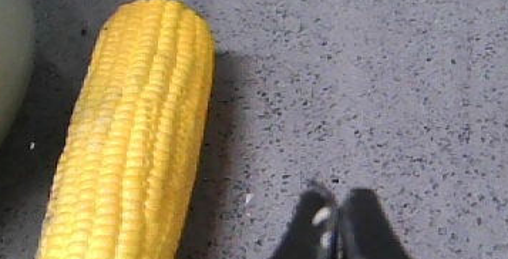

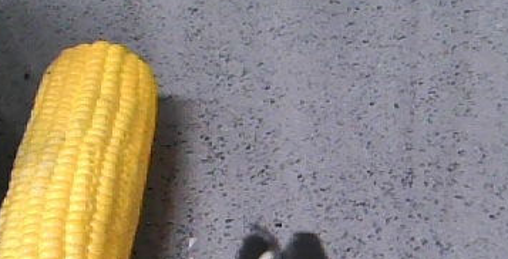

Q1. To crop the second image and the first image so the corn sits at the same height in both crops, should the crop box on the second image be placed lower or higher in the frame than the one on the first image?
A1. lower

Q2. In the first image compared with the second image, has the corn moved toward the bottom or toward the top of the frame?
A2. toward the top

